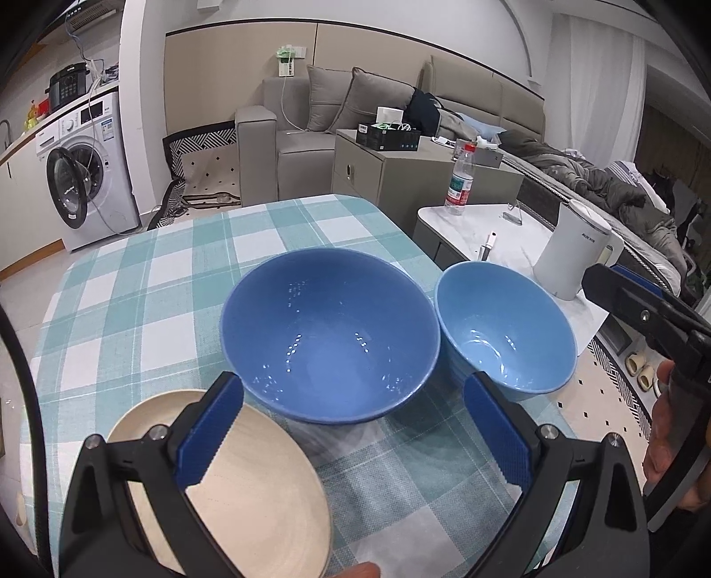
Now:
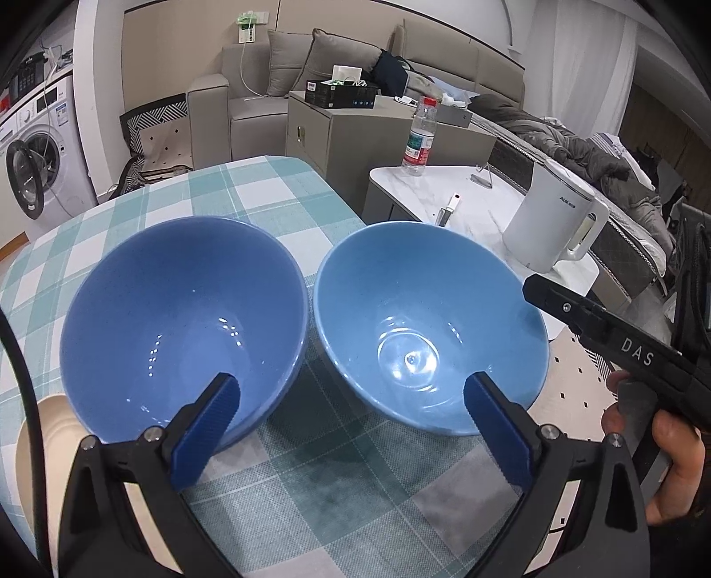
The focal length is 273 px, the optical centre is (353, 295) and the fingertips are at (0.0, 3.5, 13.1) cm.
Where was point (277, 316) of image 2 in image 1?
[409, 334]
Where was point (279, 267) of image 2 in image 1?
[407, 292]
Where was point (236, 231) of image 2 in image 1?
[365, 262]
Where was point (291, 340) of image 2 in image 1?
[426, 354]
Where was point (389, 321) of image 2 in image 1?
[469, 334]
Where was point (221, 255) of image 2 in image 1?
[352, 281]
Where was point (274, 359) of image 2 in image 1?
[407, 367]
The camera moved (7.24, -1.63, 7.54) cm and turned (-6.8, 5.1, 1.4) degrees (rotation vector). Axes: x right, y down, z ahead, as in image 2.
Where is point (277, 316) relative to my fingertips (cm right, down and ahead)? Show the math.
Match in image 1: (409, 334)
Lens distortion: small
Without the rotation = (409, 334) rotated by (6.8, -5.1, -1.4) degrees = (384, 300)
Shift in x = 384 − 277 = 107 px
Pixels from centre = 384 − 353 = 31 px
Depth = (focal length × move right − pixels from centre × move ahead) ÷ shift = (273 × 7.24 − 31 × 7.54) ÷ 107 = (1976.52 − 233.74) ÷ 107 = 1742.78 ÷ 107 = 16.3 cm
Right of the camera = (x − centre x) × depth ÷ focal length = (277 − 353) × 16.3 ÷ 273 = -4.5 cm
Down from the camera = (y − centre y) × depth ÷ focal length = (316 − 295) × 16.3 ÷ 273 = 1.3 cm
Offset = (right, down, depth) − fingertips = (-4.5, 1.3, 16.3) − (0.0, 3.5, 13.1) = (-4.5, -2.2, 3.2) cm
Between the fingers? no
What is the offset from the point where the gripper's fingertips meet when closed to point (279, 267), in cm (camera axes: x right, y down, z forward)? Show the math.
Match in image 1: (407, 292)
Lens distortion: small
Without the rotation = (407, 292) rotated by (6.8, -5.1, -1.4) degrees = (382, 259)
Shift in x = 382 − 279 = 103 px
Pixels from centre = 382 − 353 = 29 px
Depth = (focal length × move right − pixels from centre × move ahead) ÷ shift = (273 × 7.24 − 29 × 7.54) ÷ 103 = (1976.52 − 218.66) ÷ 103 = 1757.86 ÷ 103 = 17.1 cm
Right of the camera ≈ -4.8 cm
Down from the camera ≈ -1.8 cm
Offset = (right, down, depth) − fingertips = (-4.8, -1.8, 17.1) − (0.0, 3.5, 13.1) = (-4.8, -5.3, 4.0) cm
Between the fingers? no
